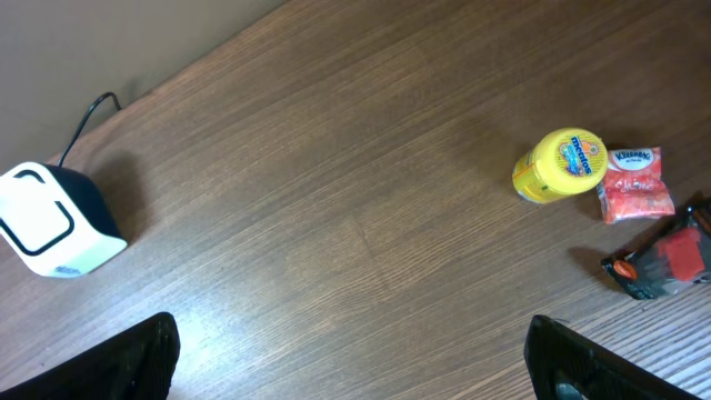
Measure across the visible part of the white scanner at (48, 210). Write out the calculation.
Actual span ~ 14.1 cm
Edge pixels: (19, 165), (89, 271)
Apparent span = sqrt((89 - 19)**2 + (271 - 165)**2) = 127 px
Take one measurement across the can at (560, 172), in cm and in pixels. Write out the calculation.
Actual span ~ 5.7 cm
Edge pixels: (549, 133), (568, 196)
Apparent span = sqrt((568 - 549)**2 + (196 - 133)**2) = 66 px
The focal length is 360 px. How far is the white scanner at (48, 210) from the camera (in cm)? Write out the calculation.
Depth = focal length * actual span / apparent span = 360 * 14.1 / 127 = 40.0 cm
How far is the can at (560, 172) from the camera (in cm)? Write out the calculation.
Depth = focal length * actual span / apparent span = 360 * 5.7 / 66 = 31.1 cm
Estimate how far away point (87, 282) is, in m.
0.458
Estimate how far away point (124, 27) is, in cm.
40.4
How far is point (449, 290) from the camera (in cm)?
39.0
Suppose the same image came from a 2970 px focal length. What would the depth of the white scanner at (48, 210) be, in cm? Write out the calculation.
Depth = focal length * actual span / apparent span = 2970 * 14.1 / 127 = 329.7 cm
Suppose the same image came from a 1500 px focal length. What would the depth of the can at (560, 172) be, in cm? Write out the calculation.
Depth = focal length * actual span / apparent span = 1500 * 5.7 / 66 = 129.5 cm
